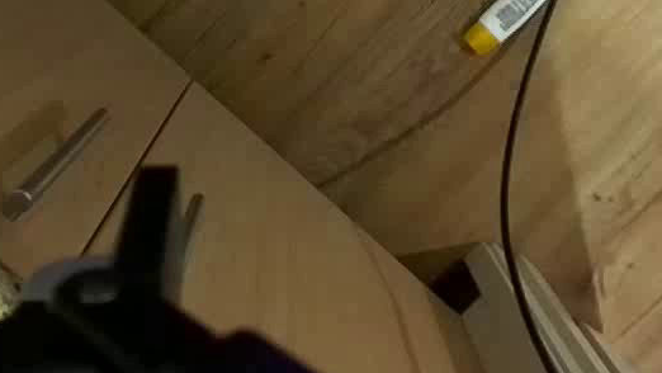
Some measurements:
distance to the spot at (306, 51) minus distance to the spot at (76, 372) (feet):
4.3
the spot at (312, 128) range from camera (feet):
4.8
the spot at (420, 64) observed depth (feet):
4.7
3D distance between the spot at (545, 150) and the spot at (258, 43) (feet):
1.6
the spot at (258, 43) range from camera (feet):
4.6
spatial distance the spot at (306, 51) to the spot at (76, 372) (feet):
4.3
